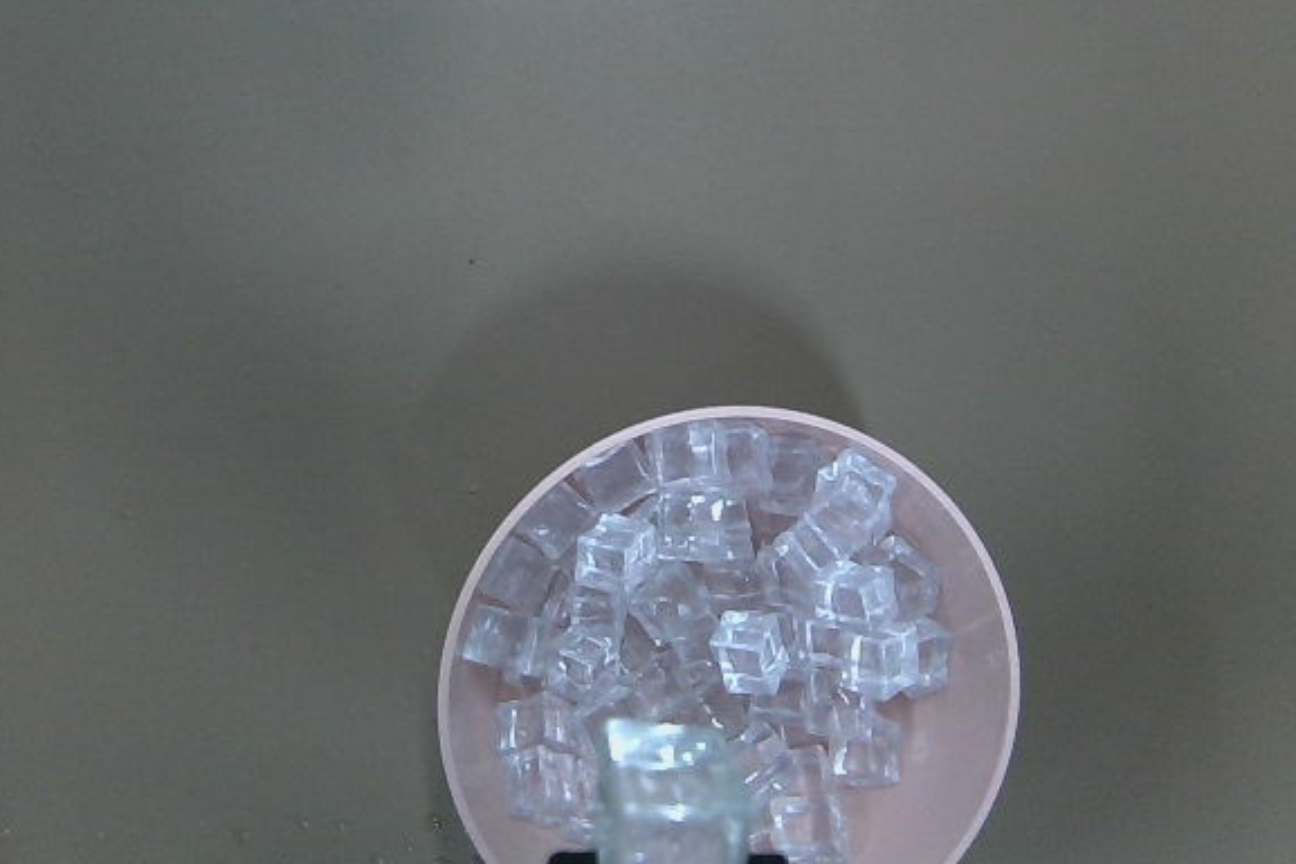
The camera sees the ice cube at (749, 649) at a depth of 39 centimeters.
